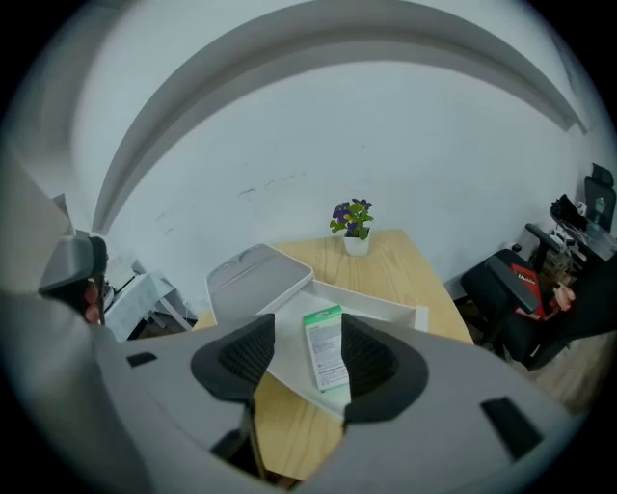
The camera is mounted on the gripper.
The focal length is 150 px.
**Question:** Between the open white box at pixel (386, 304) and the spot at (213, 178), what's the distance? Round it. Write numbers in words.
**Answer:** Seventy centimetres

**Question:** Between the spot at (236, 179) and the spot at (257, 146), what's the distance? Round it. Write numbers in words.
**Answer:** Fifteen centimetres

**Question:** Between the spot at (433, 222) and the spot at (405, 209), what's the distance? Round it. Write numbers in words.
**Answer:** Fifteen centimetres

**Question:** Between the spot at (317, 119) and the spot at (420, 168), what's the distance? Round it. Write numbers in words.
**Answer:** Thirty-nine centimetres

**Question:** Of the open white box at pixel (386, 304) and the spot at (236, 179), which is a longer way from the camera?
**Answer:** The spot at (236, 179)

